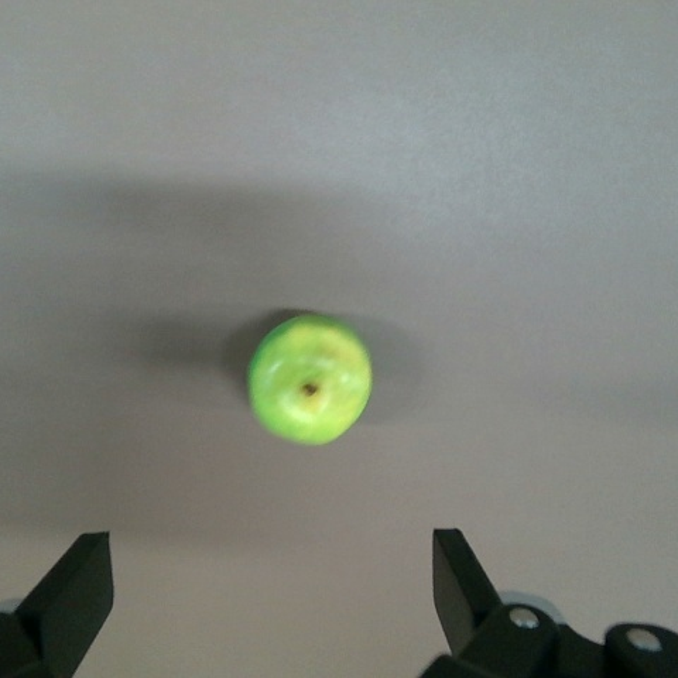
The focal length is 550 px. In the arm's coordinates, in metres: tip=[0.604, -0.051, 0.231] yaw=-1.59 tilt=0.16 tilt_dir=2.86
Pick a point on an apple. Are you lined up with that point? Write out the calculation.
Apple: pixel (310, 367)
Spot straight below the gripper: (299, 363)
Offset right in the image ≈ 0.006 m
Offset up in the image ≈ -0.003 m
Image right, in the arm's axes = (cos(yaw), sin(yaw)) = (cos(-1.59), sin(-1.59)) = (-0.019, -1.000)
Image up, in the arm's axes = (-sin(yaw), cos(yaw)) = (1.000, -0.019)
Move = offset right · image right + offset up · image up = 0.006 · (-0.019, -1.000) + (-0.003) · (1.000, -0.019) = (-0.003, -0.006) m
New position = tip + move = (0.604, -0.051) + (-0.003, -0.006) = (0.601, -0.057) m
Length of the move = √((-0.003)² + (-0.006)²) = 0.007 m
Lined up (within 0.02 m)? 0.007 < 0.02, so yes
